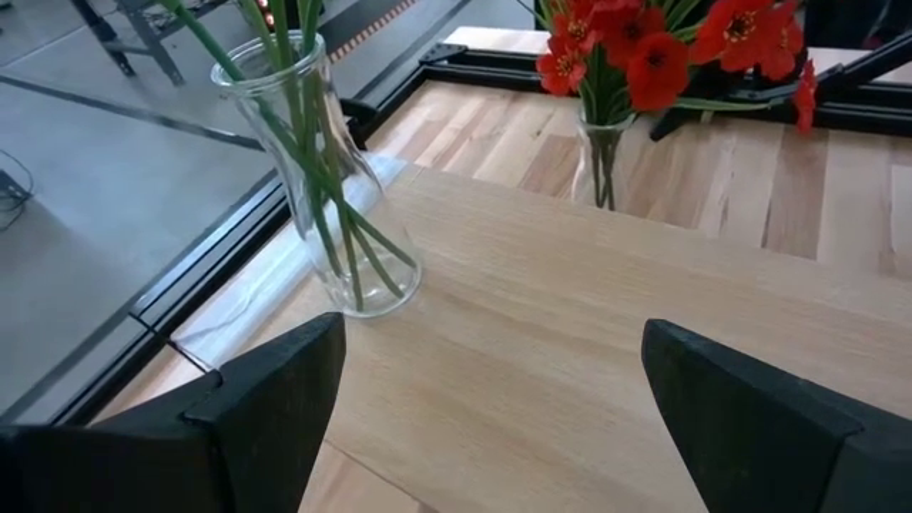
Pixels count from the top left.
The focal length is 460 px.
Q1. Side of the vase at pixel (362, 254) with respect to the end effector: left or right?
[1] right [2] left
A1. [2]

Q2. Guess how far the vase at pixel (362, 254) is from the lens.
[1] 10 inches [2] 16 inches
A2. [1]

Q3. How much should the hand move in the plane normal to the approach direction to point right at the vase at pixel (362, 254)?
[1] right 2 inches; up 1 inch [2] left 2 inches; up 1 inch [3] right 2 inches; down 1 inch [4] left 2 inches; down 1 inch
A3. [4]

